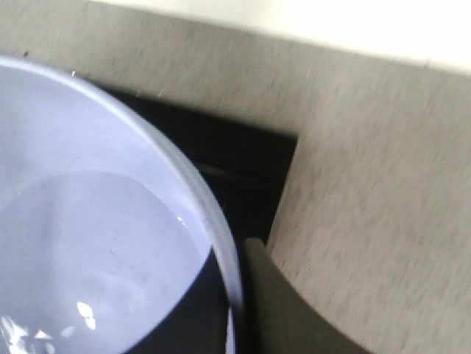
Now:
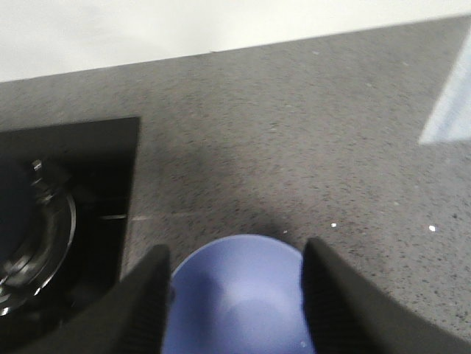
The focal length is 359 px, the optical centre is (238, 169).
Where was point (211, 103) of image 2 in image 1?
[399, 150]
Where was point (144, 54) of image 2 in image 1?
[320, 37]
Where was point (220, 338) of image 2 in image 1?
out of view
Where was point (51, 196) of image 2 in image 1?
hidden
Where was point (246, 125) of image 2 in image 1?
[445, 206]
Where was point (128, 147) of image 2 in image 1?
[272, 178]
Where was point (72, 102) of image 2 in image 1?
[207, 78]
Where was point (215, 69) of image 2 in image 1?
[416, 95]
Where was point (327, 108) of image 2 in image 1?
out of view
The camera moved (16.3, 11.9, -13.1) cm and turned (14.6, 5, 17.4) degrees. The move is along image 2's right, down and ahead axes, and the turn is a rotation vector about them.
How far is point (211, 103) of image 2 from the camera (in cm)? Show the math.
Same point in image 1: (399, 150)
Lens distortion: small
With the camera's turn undone = (399, 150) rotated by (-14.6, -5, -17.4) degrees = (364, 198)
Disparity in x = 364 - 211 = 153 px
Pixels from centre = 364 - 238 = 126 px
Depth = (focal length * move right - pixels from centre * move ahead) / disparity = (359 * 16.3 - 126 * (-13.1)) / 153 = (5851.7 - (-1650.6)) / 153 = 7502.3 / 153 = 49.0 cm
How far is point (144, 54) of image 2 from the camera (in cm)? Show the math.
Same point in image 1: (320, 37)
Lens distortion: small
With the camera's turn undone = (320, 37) rotated by (-14.6, -5, -17.4) degrees = (257, 121)
Disparity in x = 257 - 144 = 113 px
Pixels from centre = 257 - 238 = 19 px
Depth = (focal length * move right - pixels from centre * move ahead) / disparity = (359 * 16.3 - 19 * (-13.1)) / 113 = (5851.7 - (-248.9)) / 113 = 6100.6 / 113 = 54.0 cm
